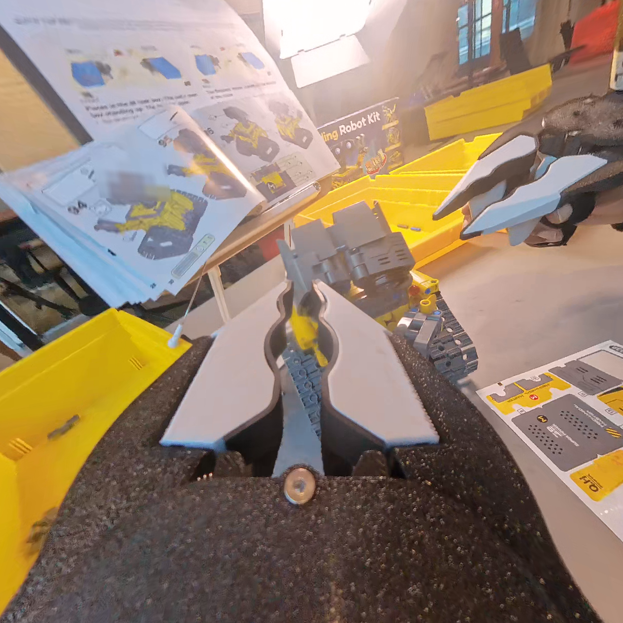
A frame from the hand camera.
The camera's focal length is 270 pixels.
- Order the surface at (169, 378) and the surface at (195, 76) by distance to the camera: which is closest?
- The surface at (169, 378)
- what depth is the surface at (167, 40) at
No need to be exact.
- 0.31 metres
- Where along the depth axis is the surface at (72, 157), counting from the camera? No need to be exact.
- 0.22 metres
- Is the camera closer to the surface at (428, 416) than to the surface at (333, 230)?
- Yes
